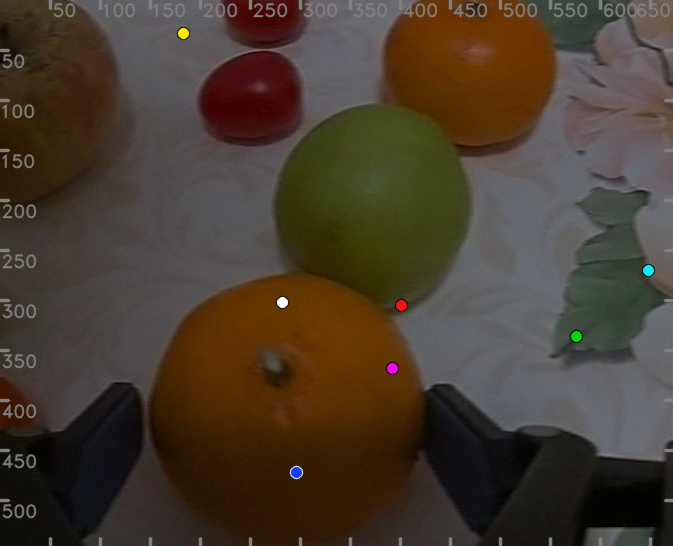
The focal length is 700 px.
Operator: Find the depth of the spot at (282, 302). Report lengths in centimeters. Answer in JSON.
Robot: {"result_cm": 13.1}
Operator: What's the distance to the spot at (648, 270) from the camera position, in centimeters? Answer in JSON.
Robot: {"result_cm": 20.0}
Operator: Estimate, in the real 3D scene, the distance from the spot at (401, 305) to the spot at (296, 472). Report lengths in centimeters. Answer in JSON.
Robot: {"result_cm": 8.6}
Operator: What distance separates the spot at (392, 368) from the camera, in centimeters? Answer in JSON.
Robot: {"result_cm": 12.9}
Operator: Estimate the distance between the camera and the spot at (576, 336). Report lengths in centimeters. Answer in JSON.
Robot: {"result_cm": 18.9}
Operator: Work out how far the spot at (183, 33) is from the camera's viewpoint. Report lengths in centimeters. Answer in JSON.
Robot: {"result_cm": 27.4}
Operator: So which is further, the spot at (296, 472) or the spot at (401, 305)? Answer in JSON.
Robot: {"result": "spot at (401, 305)"}
